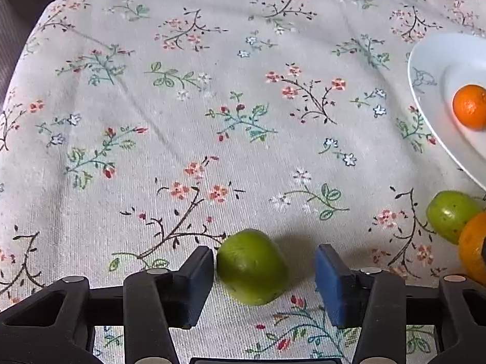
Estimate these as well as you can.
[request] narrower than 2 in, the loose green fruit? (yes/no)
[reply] yes
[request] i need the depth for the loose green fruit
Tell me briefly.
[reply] The loose green fruit sits 5.6 in from the camera.
